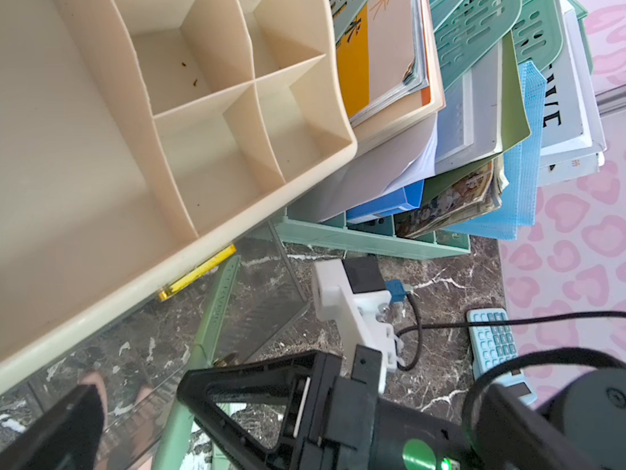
Is the beige organizer seen at (21, 138) positioned to the left or right of the gripper in this frame?
a. left
b. right
Answer: a
How far past the fingertips, in the pointing direction, is the beige organizer seen at (21, 138)?
a. 2.4 cm
b. 4.4 cm
c. 8.1 cm
Answer: c
